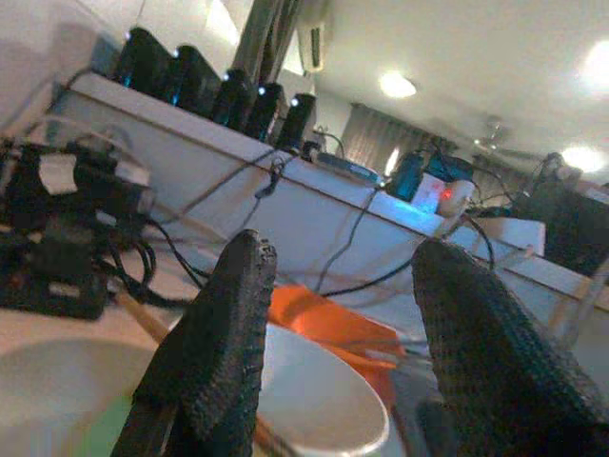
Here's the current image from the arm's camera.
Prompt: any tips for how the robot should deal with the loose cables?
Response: steer the fingers around them so they don't get snagged or pulled.

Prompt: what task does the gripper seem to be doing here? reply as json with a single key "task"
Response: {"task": "handling items on a cluttered tabletop"}

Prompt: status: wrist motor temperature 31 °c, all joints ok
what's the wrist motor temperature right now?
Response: the wrist motor is at 31 °c.

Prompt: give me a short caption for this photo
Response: gripper's view of a cluttered workbench

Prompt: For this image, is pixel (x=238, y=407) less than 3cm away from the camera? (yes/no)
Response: no

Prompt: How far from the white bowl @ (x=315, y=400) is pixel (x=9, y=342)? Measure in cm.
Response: roughly 24.6cm

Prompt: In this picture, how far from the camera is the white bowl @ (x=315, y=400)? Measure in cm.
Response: roughly 31.3cm

